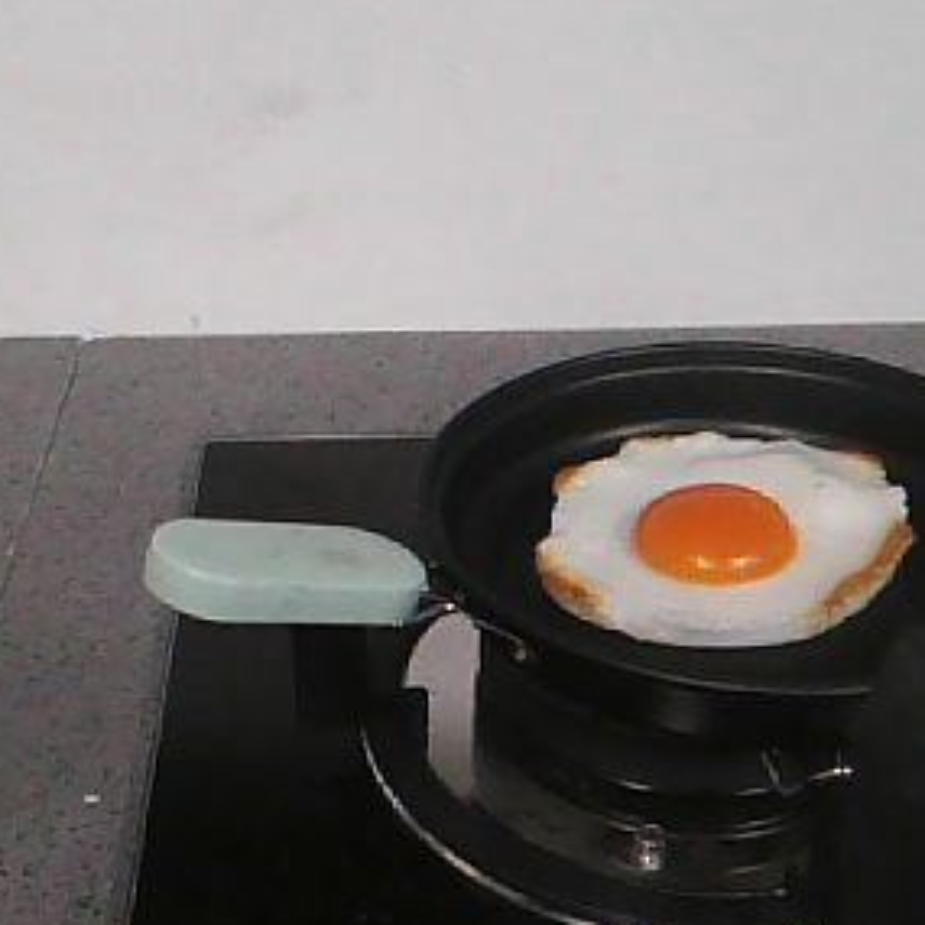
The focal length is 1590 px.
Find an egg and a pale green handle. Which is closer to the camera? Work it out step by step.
Egg: pixel (689, 537), depth ≈ 40.8 cm
Pale green handle: pixel (222, 569), depth ≈ 27.2 cm
Comparison: 27.2 < 40.8
Closer to the camera: pale green handle
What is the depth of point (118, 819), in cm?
43.5
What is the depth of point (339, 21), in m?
0.631
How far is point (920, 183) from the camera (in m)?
0.666
